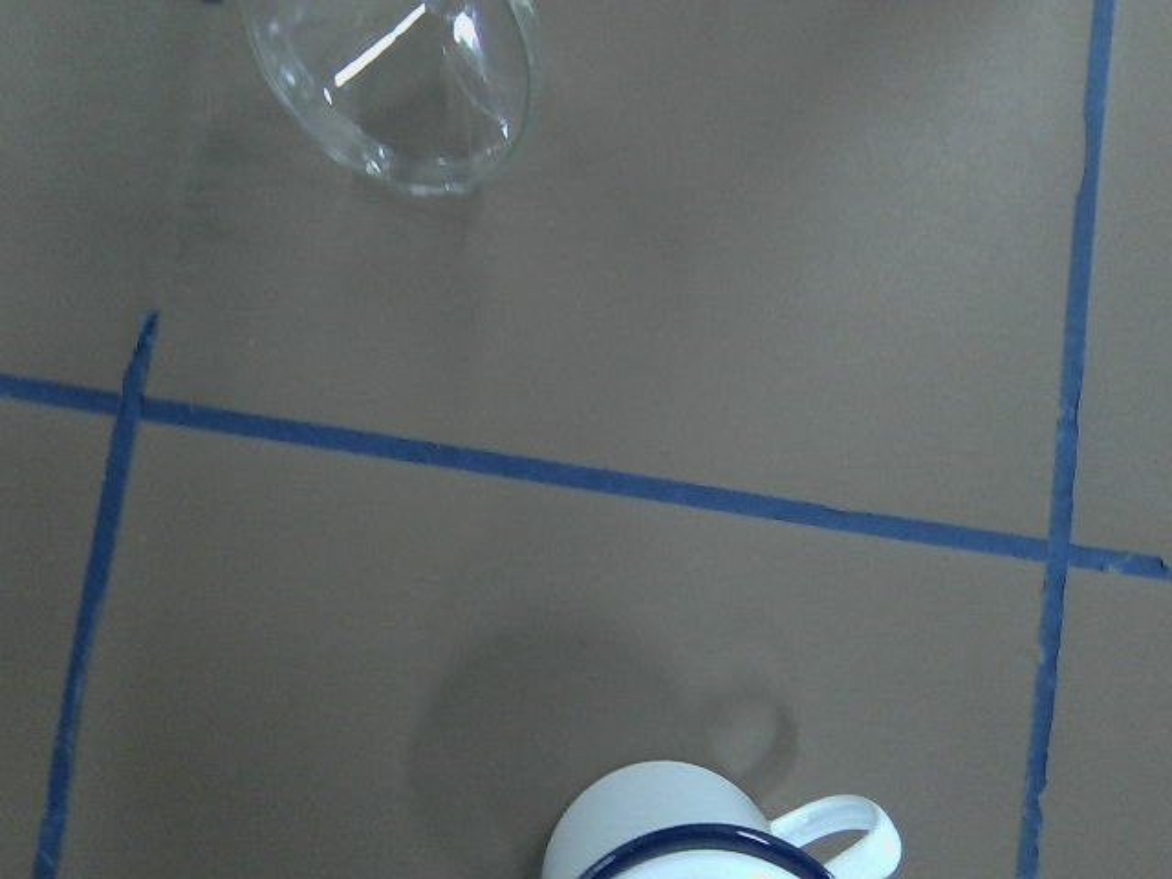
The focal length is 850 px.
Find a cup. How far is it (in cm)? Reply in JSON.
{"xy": [665, 837], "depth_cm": 25.8}
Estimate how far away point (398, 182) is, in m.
0.36
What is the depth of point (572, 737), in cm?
34.9
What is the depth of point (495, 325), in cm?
36.0
